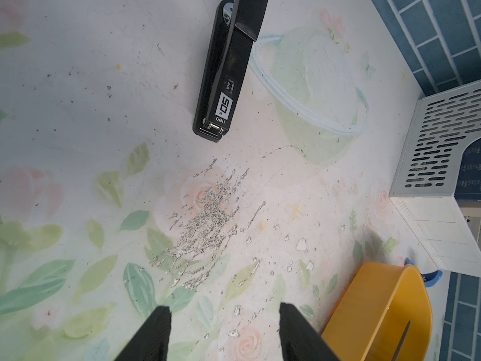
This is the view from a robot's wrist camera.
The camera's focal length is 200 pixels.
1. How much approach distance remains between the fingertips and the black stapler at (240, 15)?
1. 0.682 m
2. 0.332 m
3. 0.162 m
3. 0.162 m
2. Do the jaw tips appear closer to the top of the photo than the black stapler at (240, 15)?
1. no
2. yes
1. no
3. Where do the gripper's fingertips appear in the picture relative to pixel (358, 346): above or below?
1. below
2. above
2. above
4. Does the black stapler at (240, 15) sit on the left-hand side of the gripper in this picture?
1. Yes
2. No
2. No
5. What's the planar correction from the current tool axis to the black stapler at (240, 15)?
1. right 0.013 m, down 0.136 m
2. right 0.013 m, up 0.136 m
2. right 0.013 m, up 0.136 m
